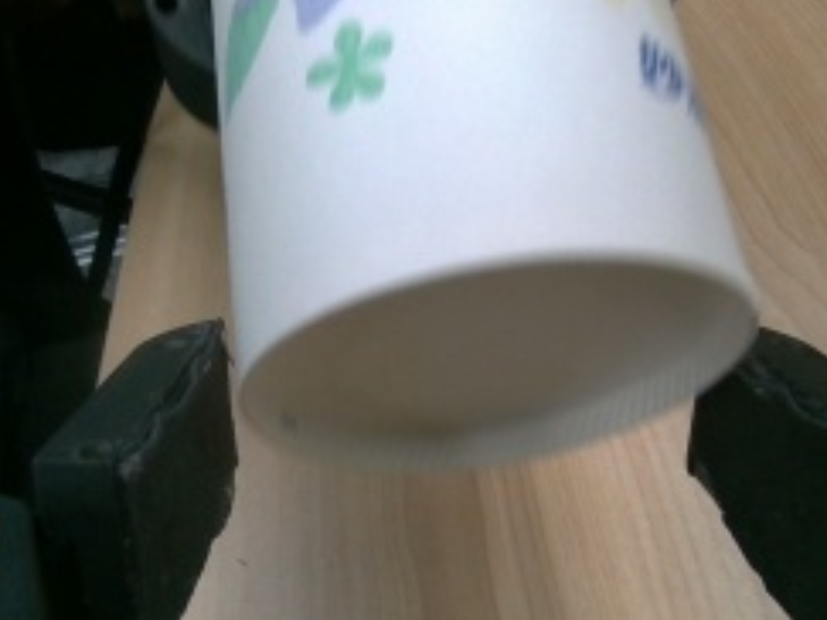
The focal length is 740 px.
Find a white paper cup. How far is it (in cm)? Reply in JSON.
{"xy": [491, 277], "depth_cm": 7.4}
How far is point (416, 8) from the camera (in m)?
0.080
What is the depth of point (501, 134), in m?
0.075
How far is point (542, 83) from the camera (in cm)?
7.7
